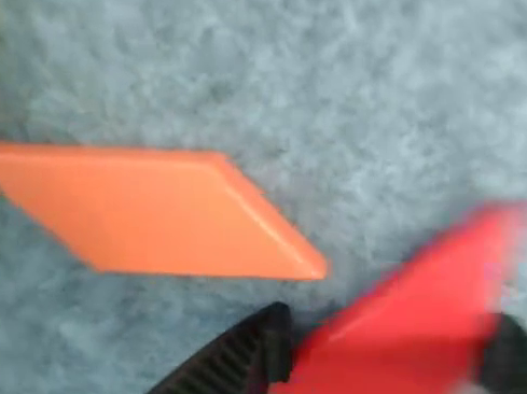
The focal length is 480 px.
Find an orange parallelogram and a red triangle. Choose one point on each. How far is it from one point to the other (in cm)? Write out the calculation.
Orange parallelogram: pixel (144, 212), depth: about 9.9 cm
Red triangle: pixel (431, 292), depth: about 10.4 cm
Offset across the image: about 6.2 cm
Depth offset = 10.4 - 9.9 = 0.5 cm
Straight-line distance = sqrt(offset across the image^2 + depth offset^2) = sqrt(6.2^2 + 0.5^2) = 6.2 cm
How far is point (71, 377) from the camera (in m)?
0.126
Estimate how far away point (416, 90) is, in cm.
9.6
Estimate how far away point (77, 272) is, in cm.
11.4
